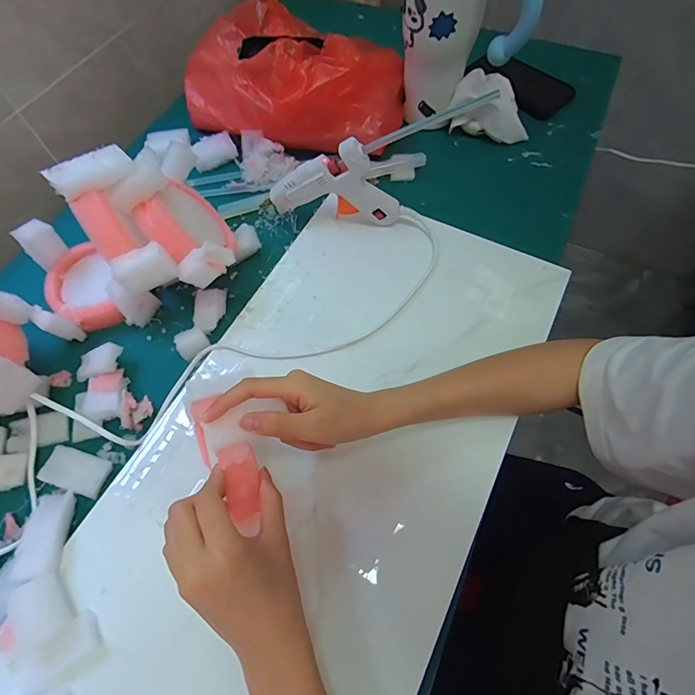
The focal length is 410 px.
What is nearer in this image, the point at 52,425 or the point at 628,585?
the point at 628,585

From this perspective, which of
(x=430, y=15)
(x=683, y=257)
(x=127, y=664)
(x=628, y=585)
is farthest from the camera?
(x=683, y=257)

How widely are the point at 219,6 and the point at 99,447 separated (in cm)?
80.7

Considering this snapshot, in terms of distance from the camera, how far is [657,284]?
128.8cm

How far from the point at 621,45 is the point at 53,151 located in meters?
1.201

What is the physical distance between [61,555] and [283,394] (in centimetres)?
23.4

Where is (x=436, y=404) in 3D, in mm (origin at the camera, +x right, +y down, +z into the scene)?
(71, 45, 326)

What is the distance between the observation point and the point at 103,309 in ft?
1.403

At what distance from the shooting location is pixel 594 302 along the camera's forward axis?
128.9cm

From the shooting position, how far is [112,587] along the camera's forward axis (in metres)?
0.325

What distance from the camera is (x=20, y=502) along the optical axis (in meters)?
0.365

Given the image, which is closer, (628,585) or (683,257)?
(628,585)

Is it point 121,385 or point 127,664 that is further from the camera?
point 121,385

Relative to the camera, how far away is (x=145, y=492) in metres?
0.359

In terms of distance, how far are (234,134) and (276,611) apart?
1.775ft

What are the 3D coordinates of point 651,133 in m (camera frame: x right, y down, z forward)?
(0.746, -0.525, 1.001)

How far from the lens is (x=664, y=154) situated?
41.13 inches

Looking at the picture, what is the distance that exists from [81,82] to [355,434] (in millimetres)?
666

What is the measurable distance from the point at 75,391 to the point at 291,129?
1.260 feet

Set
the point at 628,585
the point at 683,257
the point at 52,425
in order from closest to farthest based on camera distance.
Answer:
the point at 628,585 → the point at 52,425 → the point at 683,257

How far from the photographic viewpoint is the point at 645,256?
1.269 m

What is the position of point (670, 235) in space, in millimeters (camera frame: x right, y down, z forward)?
(925, -321, 1168)

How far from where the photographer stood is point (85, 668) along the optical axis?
30.0cm
